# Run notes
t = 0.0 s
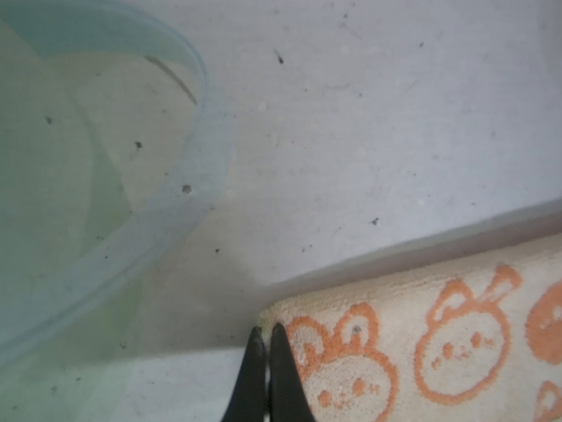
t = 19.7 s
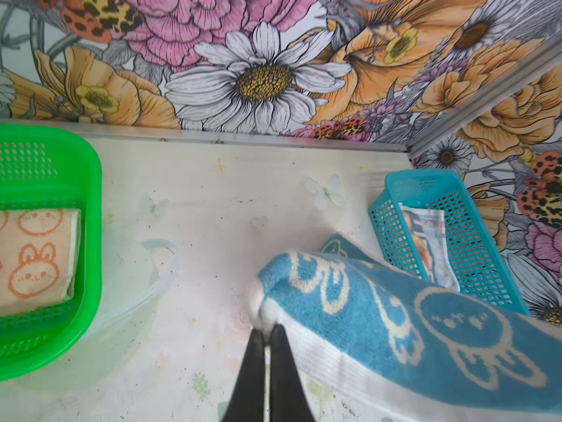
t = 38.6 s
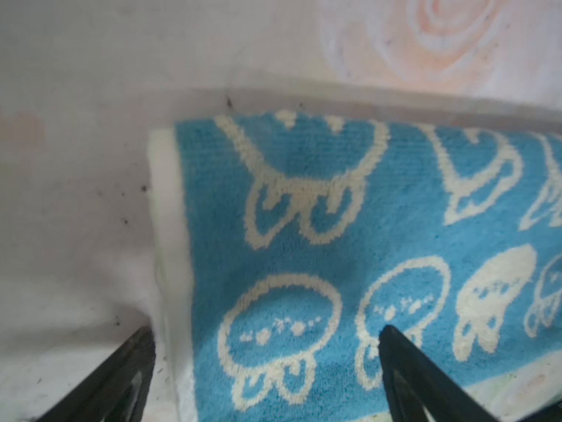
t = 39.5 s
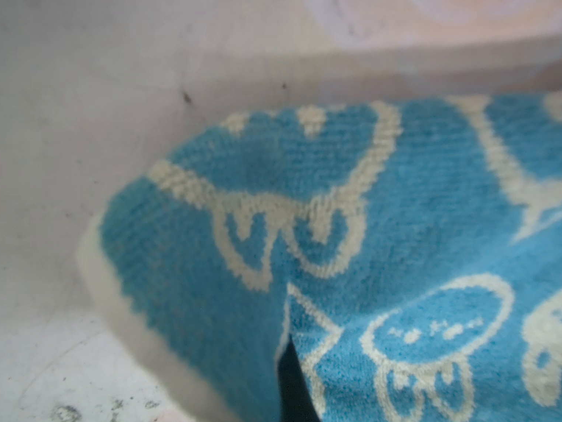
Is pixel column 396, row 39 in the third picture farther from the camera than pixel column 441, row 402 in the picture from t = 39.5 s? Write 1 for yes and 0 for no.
0
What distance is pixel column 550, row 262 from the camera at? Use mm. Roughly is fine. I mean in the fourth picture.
73mm
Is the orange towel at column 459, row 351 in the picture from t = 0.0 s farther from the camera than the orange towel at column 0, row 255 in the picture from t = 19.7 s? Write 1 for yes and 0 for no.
0
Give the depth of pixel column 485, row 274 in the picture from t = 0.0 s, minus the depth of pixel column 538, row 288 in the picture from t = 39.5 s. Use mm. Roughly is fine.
31mm
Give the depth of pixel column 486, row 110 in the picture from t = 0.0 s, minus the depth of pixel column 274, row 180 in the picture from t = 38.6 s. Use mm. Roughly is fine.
35mm
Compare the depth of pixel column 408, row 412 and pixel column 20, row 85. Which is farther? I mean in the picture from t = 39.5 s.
pixel column 408, row 412
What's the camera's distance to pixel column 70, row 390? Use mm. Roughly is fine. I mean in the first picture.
88mm
